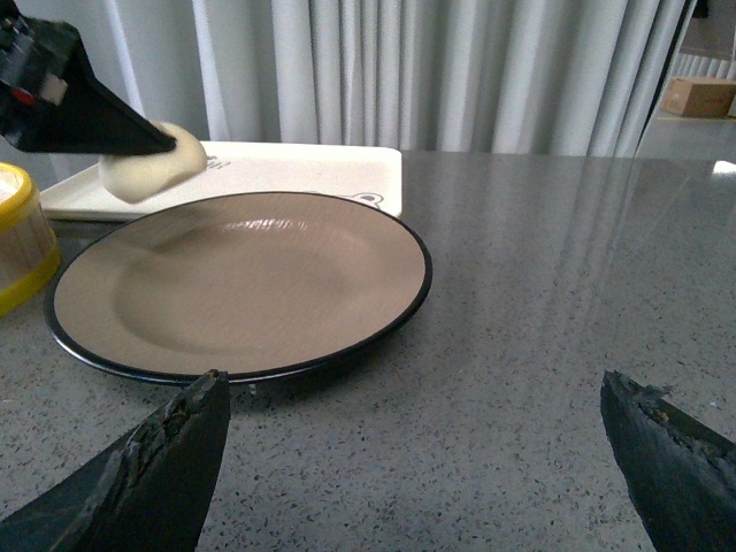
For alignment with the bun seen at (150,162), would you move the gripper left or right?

Looks like left.

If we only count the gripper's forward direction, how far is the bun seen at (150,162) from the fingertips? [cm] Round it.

Looks like 21 cm.

